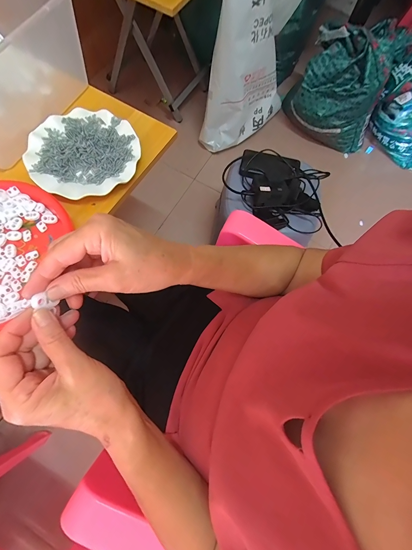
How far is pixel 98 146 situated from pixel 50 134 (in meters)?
0.08

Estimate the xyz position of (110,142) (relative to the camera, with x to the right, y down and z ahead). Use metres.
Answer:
(-0.167, -0.232, 0.447)

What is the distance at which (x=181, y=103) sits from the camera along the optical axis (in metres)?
1.05

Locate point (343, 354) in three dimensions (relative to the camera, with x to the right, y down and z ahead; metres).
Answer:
(0.111, 0.064, 0.205)

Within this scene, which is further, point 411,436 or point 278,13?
point 278,13

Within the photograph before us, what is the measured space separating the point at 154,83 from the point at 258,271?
996mm

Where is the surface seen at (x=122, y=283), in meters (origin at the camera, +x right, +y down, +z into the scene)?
(-0.069, 0.007, 0.212)

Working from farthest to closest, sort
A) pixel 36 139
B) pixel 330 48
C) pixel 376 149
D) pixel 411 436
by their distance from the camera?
pixel 376 149 > pixel 330 48 > pixel 36 139 > pixel 411 436

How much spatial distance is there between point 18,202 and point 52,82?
0.27m

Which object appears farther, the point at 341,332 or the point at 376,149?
the point at 376,149

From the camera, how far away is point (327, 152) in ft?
3.50

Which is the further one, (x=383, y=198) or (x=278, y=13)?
(x=383, y=198)

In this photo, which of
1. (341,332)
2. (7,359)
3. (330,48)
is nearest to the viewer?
(7,359)

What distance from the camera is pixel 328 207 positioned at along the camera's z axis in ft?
4.34

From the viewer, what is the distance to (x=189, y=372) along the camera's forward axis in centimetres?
33.1

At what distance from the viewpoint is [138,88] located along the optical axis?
3.292ft

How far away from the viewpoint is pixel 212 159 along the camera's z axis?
1.01m

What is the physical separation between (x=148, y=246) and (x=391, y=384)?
20.8cm

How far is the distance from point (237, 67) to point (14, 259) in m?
0.82

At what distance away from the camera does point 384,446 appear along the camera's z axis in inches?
6.65

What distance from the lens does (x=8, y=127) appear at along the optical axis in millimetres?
457

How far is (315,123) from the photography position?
0.97 metres

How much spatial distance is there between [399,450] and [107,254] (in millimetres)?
247
